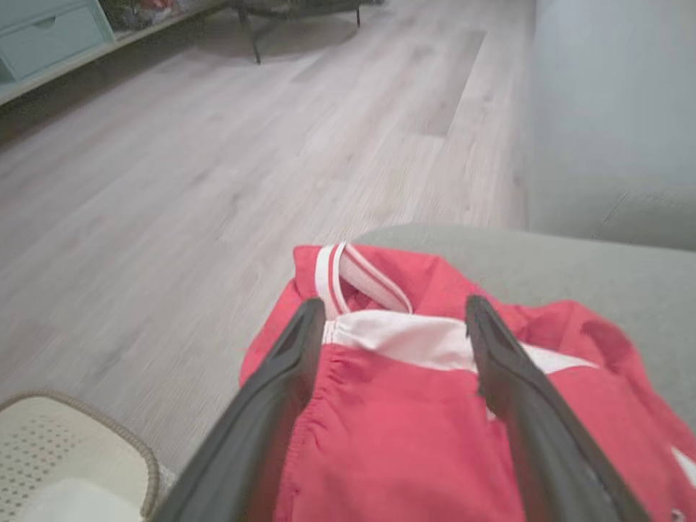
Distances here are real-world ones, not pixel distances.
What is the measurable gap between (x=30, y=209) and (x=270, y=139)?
717 mm

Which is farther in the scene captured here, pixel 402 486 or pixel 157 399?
pixel 157 399

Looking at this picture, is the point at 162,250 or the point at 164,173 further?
the point at 164,173

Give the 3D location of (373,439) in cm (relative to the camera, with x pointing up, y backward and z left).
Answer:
(-6.9, -13.9, -1.0)

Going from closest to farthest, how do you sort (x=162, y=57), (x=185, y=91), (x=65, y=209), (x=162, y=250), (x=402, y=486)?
1. (x=402, y=486)
2. (x=162, y=250)
3. (x=65, y=209)
4. (x=185, y=91)
5. (x=162, y=57)

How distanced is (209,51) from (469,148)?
1.598 m

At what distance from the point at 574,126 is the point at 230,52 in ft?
6.159

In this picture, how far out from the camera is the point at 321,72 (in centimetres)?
157.1

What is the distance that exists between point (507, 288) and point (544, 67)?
84.0 centimetres

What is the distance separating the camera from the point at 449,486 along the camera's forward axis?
124mm

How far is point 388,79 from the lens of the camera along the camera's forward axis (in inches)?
57.66

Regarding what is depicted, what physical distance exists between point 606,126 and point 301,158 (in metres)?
0.837

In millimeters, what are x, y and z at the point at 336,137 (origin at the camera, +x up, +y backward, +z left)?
(409, -1180, 38)

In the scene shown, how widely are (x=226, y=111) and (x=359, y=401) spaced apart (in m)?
1.467

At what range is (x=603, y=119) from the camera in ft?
1.561

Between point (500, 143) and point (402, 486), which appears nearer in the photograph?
point (402, 486)

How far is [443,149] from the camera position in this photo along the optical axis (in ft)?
3.486

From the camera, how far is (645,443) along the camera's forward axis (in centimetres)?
12.1

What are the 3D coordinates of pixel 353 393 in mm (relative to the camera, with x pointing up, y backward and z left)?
(-59, -162, -2)

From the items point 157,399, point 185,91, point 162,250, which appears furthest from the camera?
point 185,91

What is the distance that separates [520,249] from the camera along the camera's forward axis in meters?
0.287

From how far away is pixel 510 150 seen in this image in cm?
102.2

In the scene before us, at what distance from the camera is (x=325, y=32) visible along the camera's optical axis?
1.984 metres
